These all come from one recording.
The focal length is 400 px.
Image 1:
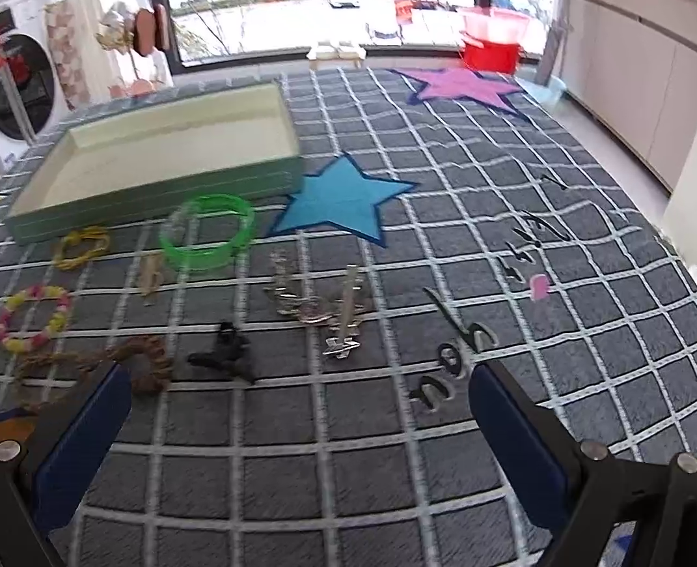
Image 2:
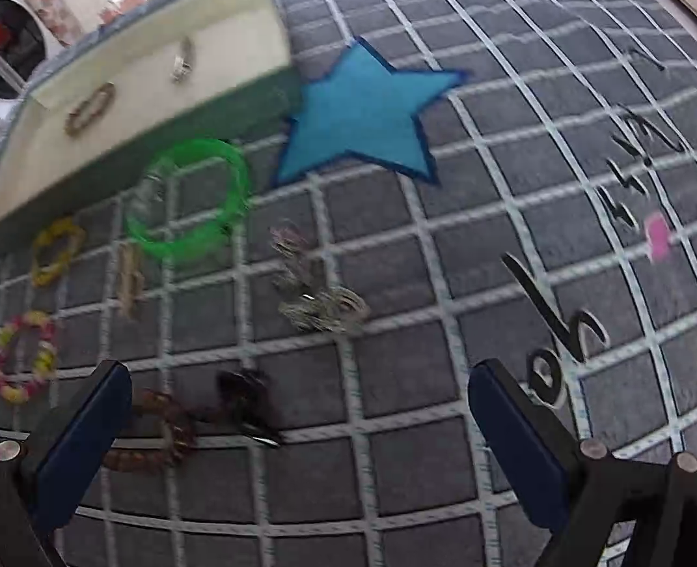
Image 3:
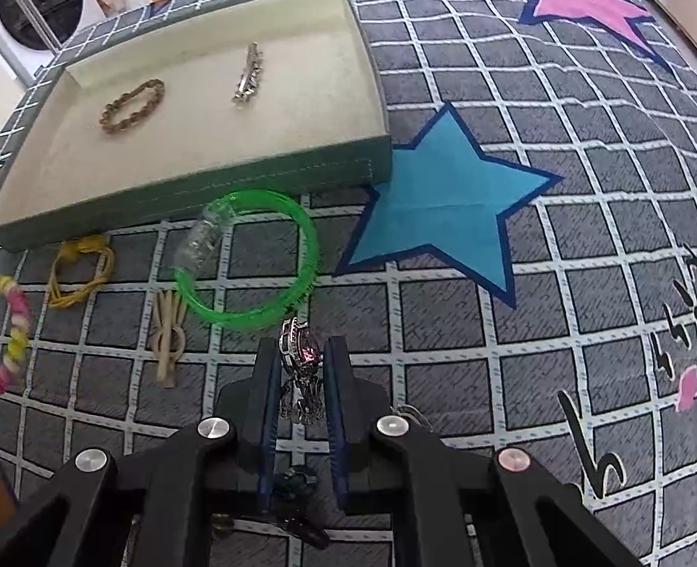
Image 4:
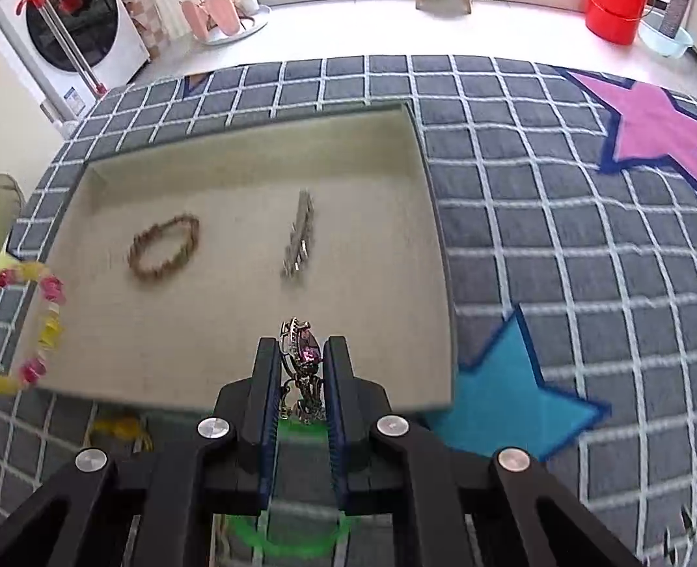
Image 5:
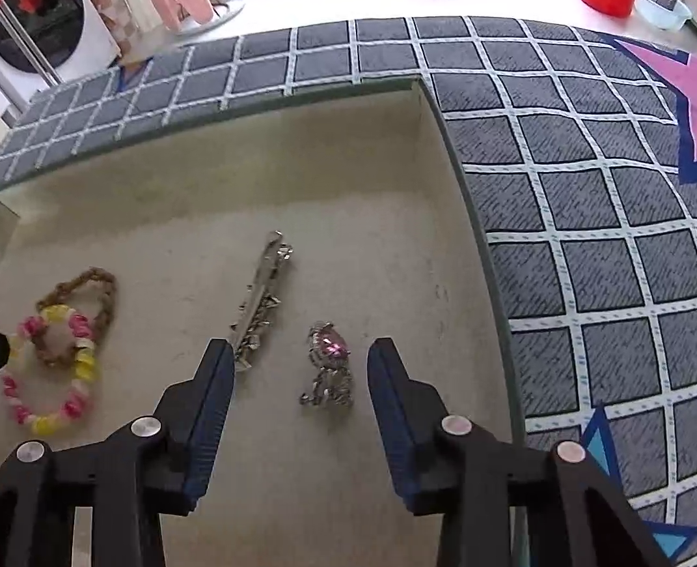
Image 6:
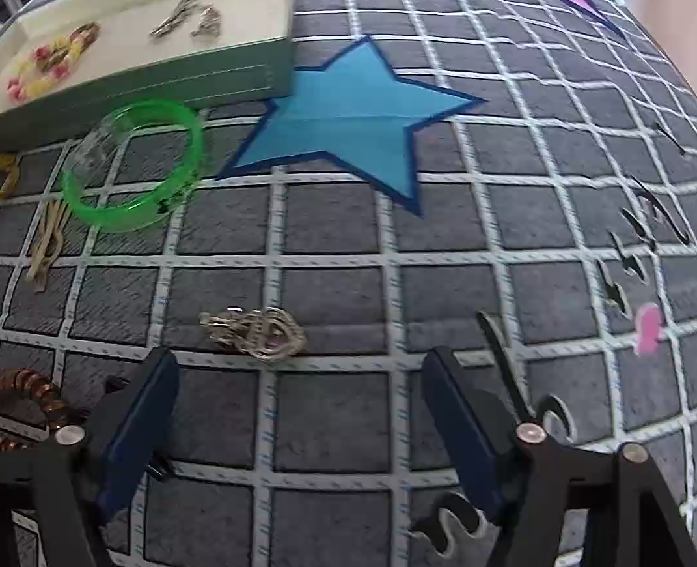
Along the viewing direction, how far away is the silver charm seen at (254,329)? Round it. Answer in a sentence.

The picture puts the silver charm seen at (254,329) at a depth of 13cm.

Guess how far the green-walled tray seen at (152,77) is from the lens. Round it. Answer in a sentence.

The distance between the lens and the green-walled tray seen at (152,77) is 16cm.

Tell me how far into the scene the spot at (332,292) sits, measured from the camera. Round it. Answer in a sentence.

Looking through the camera, the spot at (332,292) is about 14cm away.

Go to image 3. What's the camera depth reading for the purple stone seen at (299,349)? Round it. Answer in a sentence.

The purple stone seen at (299,349) appears at a camera distance of 12cm.

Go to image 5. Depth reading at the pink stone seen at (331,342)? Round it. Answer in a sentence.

From the lens, the pink stone seen at (331,342) is about 14cm away.

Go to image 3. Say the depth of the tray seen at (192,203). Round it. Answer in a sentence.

Measured from the camera, the tray seen at (192,203) is 21cm away.

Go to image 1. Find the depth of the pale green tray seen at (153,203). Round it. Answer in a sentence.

The pale green tray seen at (153,203) has a depth from the camera of 30cm.

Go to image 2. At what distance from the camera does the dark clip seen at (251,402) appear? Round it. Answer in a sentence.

The depth of the dark clip seen at (251,402) is 15cm.

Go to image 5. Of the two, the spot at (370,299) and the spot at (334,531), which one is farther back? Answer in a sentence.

Comparing how far the spot at (370,299) and the spot at (334,531) are from the camera, the farther is the spot at (370,299).

